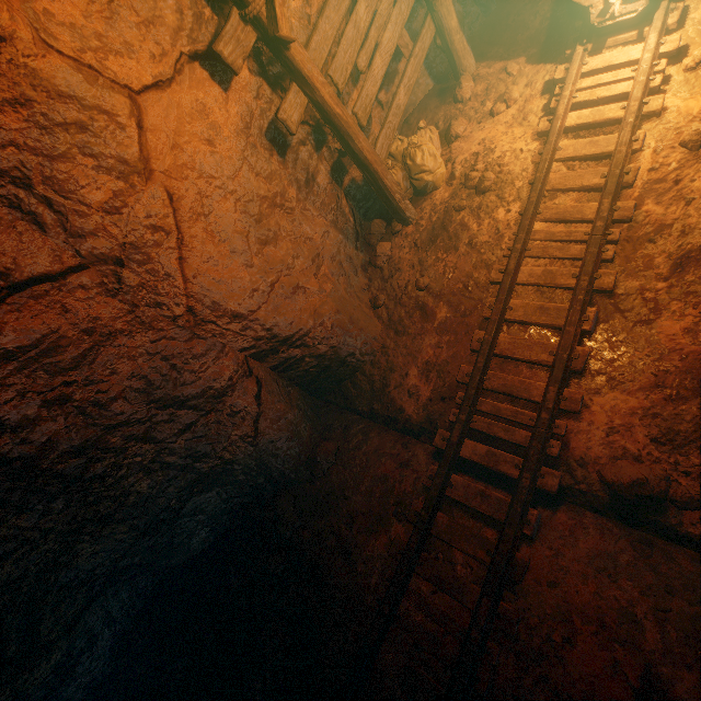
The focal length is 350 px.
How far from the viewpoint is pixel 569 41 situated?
14.7 feet

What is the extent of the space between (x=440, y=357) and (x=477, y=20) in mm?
5556

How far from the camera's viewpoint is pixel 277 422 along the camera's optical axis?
163 inches

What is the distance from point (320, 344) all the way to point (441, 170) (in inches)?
117

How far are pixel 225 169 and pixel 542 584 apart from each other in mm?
4594

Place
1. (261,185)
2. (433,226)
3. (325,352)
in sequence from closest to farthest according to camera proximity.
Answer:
(261,185)
(325,352)
(433,226)

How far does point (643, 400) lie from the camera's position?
3020 mm

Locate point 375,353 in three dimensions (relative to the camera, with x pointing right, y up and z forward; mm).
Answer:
(331, -37, 4707)

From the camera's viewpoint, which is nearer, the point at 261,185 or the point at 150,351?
the point at 150,351

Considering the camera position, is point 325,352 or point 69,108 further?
point 325,352

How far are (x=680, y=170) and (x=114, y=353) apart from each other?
216 inches

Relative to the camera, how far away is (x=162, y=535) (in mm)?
3945

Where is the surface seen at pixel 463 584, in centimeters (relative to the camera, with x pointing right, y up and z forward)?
(98, -202, 303)

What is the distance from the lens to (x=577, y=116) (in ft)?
13.4

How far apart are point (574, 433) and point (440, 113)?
16.8 ft

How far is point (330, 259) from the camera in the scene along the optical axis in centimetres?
476

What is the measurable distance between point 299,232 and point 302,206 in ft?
1.11

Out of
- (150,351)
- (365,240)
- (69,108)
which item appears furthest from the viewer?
(365,240)

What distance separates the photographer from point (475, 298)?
4.23 meters

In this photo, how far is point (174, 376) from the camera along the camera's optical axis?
11.1ft

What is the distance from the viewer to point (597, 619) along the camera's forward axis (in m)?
2.57

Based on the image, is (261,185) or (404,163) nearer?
(261,185)

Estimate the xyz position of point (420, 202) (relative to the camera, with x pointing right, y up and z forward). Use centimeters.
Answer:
(103, 220, 521)
